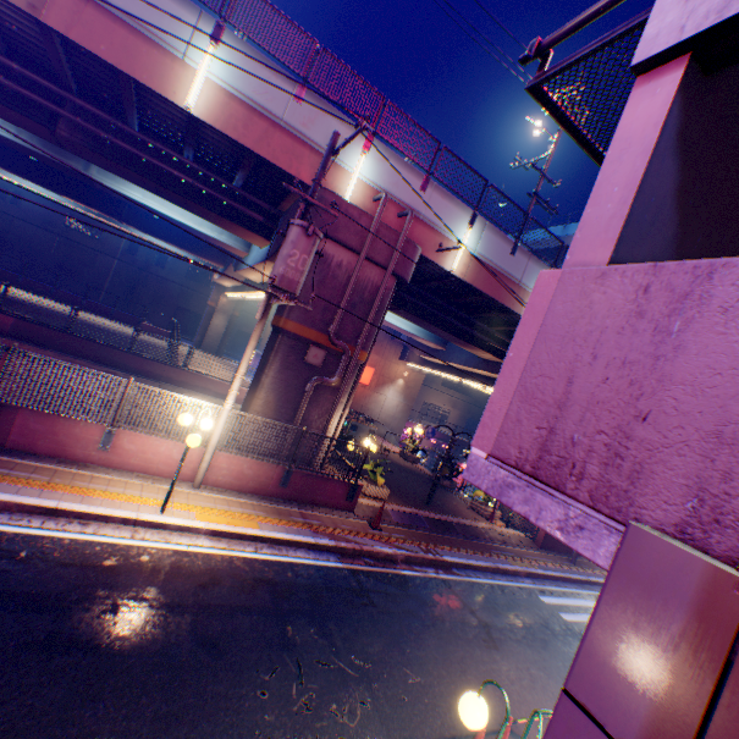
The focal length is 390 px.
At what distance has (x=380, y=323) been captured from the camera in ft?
46.5

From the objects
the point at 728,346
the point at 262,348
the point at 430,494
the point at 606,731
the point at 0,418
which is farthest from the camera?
the point at 262,348

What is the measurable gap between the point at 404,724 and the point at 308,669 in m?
1.64

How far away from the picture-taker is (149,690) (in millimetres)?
4911

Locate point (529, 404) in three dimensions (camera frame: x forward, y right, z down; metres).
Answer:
(1.93, 0.79, 0.17)

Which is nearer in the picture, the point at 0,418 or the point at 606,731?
the point at 606,731

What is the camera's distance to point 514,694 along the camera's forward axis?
296 inches

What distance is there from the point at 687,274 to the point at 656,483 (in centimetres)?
82

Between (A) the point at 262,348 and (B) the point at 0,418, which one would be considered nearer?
(B) the point at 0,418

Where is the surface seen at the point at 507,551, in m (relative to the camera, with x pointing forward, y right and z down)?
(15.15, 5.35, 7.05)

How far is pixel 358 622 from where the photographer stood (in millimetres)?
7809

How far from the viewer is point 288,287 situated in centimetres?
916

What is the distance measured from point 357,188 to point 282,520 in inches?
421

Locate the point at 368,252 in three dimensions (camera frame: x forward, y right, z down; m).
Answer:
(12.89, -0.04, -3.88)

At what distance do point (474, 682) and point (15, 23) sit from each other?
742 inches

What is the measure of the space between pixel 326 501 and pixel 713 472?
11897 mm

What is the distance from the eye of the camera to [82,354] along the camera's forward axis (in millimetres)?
17752

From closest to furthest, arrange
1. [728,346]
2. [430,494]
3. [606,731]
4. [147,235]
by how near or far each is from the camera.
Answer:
1. [606,731]
2. [728,346]
3. [430,494]
4. [147,235]

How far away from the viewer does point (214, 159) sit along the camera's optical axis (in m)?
13.6

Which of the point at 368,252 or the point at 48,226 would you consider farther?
the point at 48,226

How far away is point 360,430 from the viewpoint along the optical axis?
81.7 feet

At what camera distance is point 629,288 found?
1701 millimetres

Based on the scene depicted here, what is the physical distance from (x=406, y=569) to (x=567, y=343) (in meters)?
10.6
